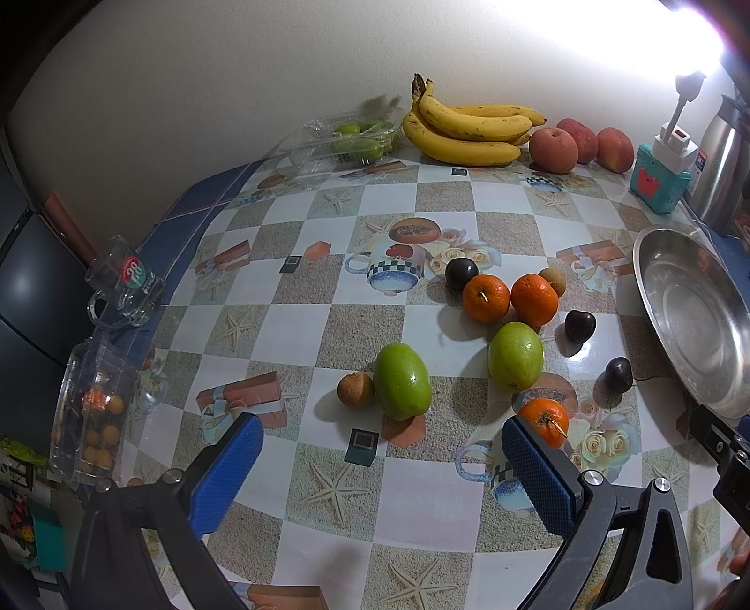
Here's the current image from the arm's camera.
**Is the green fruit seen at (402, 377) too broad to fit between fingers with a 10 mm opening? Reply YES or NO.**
YES

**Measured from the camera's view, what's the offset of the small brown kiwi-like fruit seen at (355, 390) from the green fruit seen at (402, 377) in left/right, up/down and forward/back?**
left by 30 mm, then down by 11 mm, then forward by 13 mm

